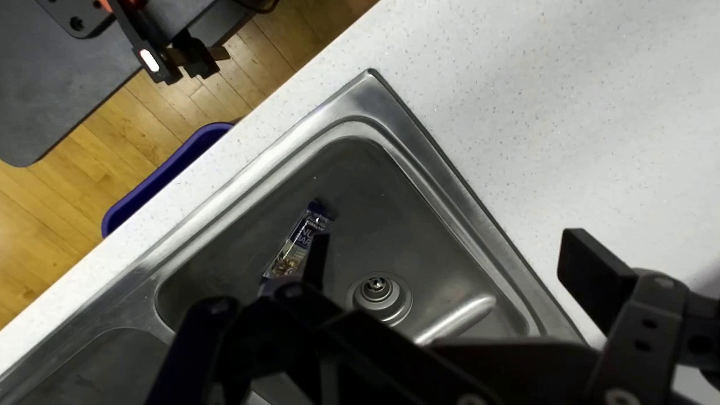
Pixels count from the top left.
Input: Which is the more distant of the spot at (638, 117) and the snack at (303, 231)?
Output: The snack at (303, 231), it's more distant.
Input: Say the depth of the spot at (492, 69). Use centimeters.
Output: 45.1cm, roughly.
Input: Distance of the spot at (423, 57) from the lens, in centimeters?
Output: 44.1cm, roughly.
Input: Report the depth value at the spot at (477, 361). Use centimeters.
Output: 8.8cm, roughly.
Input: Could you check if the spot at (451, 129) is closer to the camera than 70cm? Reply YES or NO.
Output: YES
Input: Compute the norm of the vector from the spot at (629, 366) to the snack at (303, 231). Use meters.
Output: It's about 0.570m.
